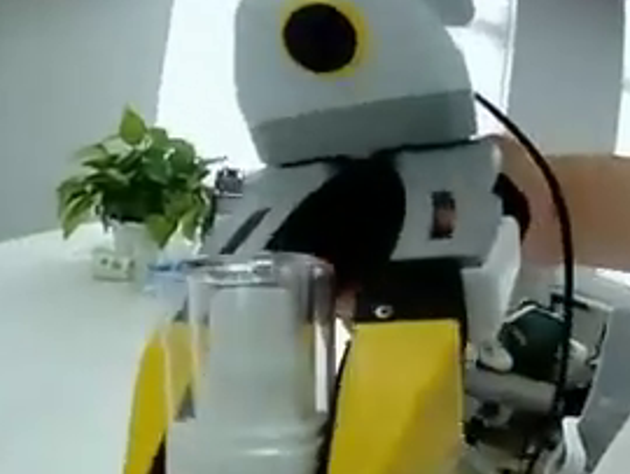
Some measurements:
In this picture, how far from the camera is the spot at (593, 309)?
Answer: 1896 millimeters
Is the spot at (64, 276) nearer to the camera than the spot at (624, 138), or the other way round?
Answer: The spot at (64, 276)
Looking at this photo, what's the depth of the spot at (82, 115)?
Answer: 2478 millimeters
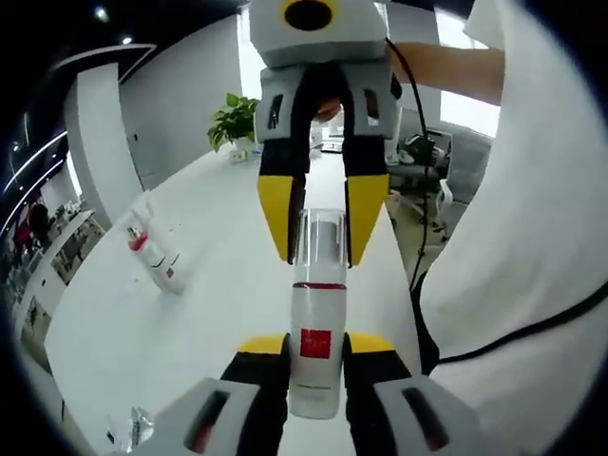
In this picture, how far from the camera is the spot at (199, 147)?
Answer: 2216 millimeters
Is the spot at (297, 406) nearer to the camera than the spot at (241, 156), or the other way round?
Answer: The spot at (297, 406)
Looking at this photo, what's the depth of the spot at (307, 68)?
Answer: 92 millimeters
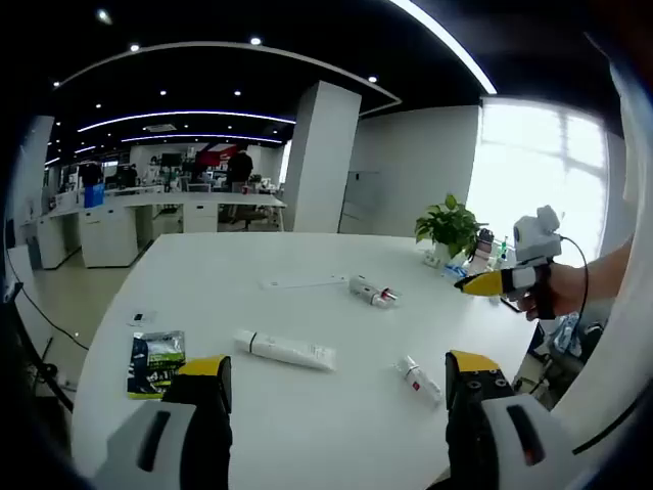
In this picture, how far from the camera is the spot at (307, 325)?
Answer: 443 millimeters
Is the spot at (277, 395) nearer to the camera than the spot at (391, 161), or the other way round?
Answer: The spot at (277, 395)
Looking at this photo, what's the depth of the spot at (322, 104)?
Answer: 2451 millimeters
